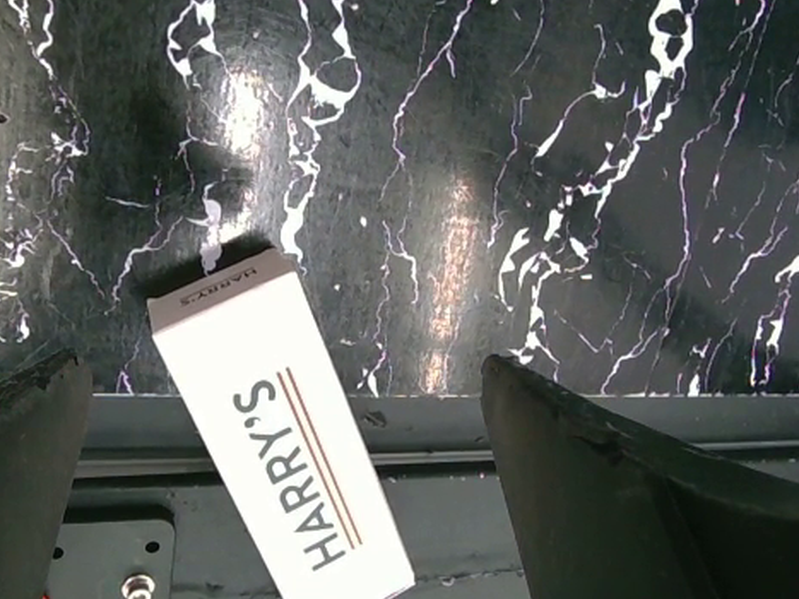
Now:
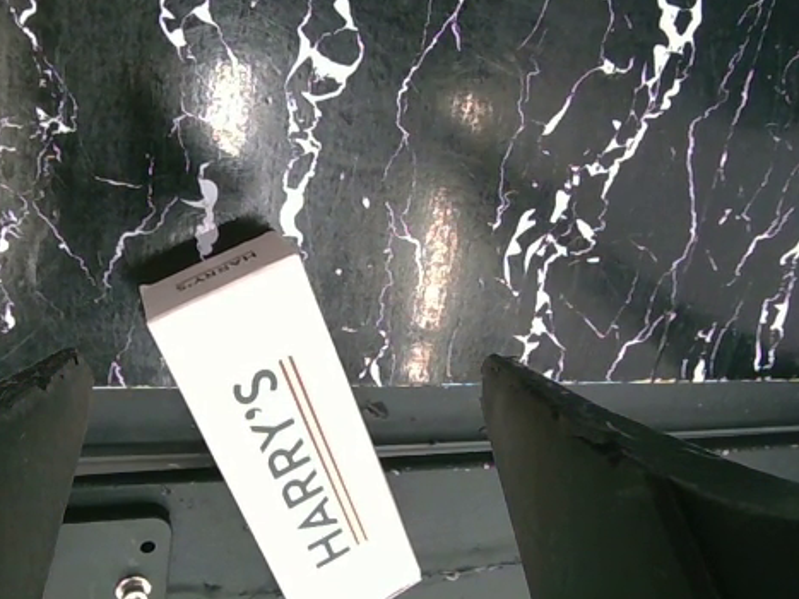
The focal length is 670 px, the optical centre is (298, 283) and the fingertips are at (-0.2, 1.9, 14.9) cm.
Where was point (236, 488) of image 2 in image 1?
[236, 492]
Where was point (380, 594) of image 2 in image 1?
[375, 597]
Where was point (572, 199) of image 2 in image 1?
[565, 218]
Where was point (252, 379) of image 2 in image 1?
[251, 389]
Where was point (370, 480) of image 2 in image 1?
[365, 487]
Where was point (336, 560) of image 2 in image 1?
[331, 563]
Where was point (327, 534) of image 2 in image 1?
[323, 538]
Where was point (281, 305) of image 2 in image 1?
[279, 319]
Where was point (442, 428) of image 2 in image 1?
[438, 438]
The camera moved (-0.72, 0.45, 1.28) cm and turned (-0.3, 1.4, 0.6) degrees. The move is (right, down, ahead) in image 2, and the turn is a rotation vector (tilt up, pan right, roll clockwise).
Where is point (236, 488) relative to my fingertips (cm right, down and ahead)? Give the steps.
Same point in image 1: (236, 492)
Lens distortion: small, but the parallax is too slight for a reliable depth
Depth by eye ≈ 25.0 cm
Right of the camera = (x − centre x) × depth ÷ focal length = (236 − 298) × 25.0 ÷ 670 = -2.3 cm
Down from the camera = (y − centre y) × depth ÷ focal length = (488 − 283) × 25.0 ÷ 670 = 7.6 cm
Offset = (right, down, depth) − fingertips = (-2.3, 7.6, 25.0) − (-0.2, 1.9, 14.9) = (-2.1, 5.7, 10.1) cm
Between the fingers? no
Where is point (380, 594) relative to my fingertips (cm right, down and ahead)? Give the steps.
Same point in image 1: (375, 597)
Lens distortion: small, but the parallax is too slight for a reliable depth
Depth by eye ≈ 28.7 cm
Right of the camera ≈ 3.6 cm
Down from the camera ≈ 13.5 cm
Offset = (right, down, depth) − fingertips = (3.6, 13.5, 28.7) − (-0.2, 1.9, 14.9) = (3.8, 11.6, 13.8) cm
Between the fingers? no
